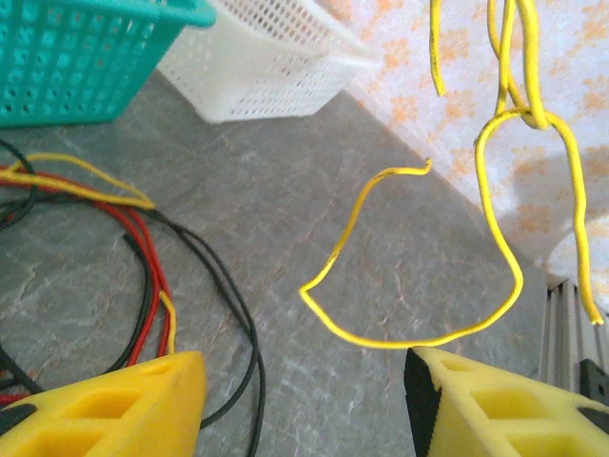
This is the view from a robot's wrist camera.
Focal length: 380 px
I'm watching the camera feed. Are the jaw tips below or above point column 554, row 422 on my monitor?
The jaw tips appear above point column 554, row 422 in the image.
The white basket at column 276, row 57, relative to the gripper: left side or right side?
Left!
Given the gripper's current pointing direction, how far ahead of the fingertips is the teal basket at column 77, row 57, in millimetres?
158 millimetres from the fingertips.
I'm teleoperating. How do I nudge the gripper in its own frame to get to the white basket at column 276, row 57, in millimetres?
Move the gripper 24 millimetres to the left, 66 millimetres up and 253 millimetres forward.
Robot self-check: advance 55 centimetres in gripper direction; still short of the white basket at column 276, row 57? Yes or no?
No
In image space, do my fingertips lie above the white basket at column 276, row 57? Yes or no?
No.
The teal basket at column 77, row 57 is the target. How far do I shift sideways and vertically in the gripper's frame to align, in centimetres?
The alignment correction needed for the teal basket at column 77, row 57 in the gripper's frame is 13 centimetres to the left and 7 centimetres up.
